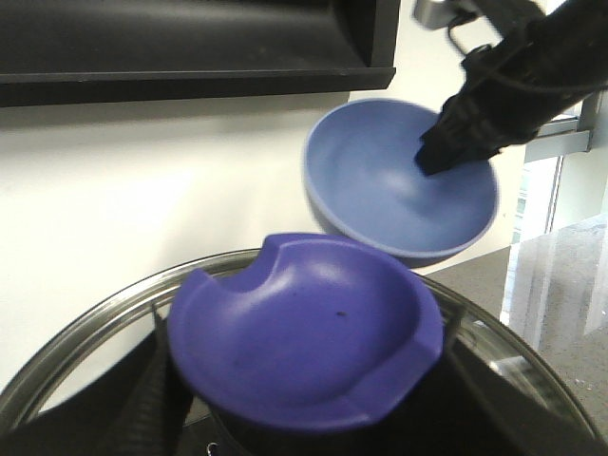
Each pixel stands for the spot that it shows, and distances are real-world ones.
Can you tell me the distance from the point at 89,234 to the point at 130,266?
0.177ft

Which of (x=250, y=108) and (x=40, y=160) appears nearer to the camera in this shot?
(x=40, y=160)

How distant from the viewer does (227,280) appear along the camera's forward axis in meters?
0.114

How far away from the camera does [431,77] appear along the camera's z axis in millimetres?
635

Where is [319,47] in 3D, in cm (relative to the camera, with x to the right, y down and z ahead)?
(1.6, -16.5, 48.2)

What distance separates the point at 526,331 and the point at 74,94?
0.570 meters

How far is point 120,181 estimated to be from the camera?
453mm

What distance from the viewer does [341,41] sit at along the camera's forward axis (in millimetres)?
496

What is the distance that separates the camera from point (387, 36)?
486 mm

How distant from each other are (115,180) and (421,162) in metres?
0.285

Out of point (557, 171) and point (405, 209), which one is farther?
point (557, 171)

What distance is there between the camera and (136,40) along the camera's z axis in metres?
0.386

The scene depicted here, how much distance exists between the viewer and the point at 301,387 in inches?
3.78

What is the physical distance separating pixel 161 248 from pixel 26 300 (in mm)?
129

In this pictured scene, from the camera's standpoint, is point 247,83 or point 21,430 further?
point 247,83

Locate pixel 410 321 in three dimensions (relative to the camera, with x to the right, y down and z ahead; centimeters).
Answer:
(2.4, 2.5, 10.4)

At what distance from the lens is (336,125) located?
1.184ft

